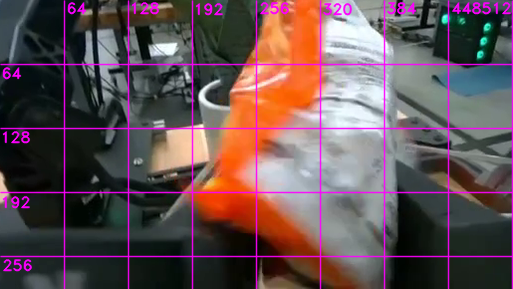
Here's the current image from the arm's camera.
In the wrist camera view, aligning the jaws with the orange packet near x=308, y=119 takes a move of 0.004 meters to the left and 0.029 meters up.
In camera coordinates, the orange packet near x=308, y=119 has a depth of 0.070 meters.
